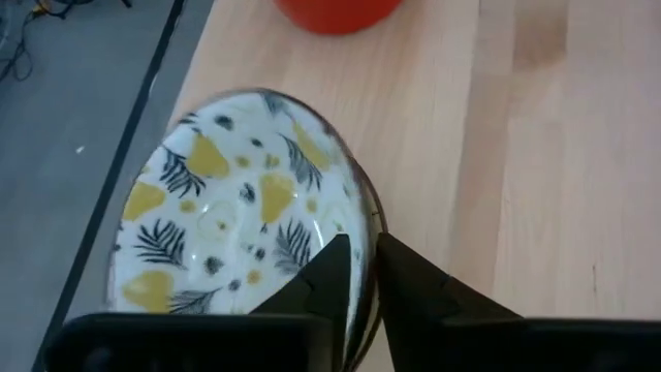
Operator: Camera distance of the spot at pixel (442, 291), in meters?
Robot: approx. 0.066 meters
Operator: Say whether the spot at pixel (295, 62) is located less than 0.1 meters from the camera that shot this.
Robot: no
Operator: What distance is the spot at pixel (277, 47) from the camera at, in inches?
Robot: approx. 9.1 inches
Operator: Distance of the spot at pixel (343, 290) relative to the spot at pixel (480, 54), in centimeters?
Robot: approx. 36.7 centimeters
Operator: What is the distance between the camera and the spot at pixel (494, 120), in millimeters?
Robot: approx. 330 millimeters
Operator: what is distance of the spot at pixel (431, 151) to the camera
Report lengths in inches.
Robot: approx. 7.1 inches
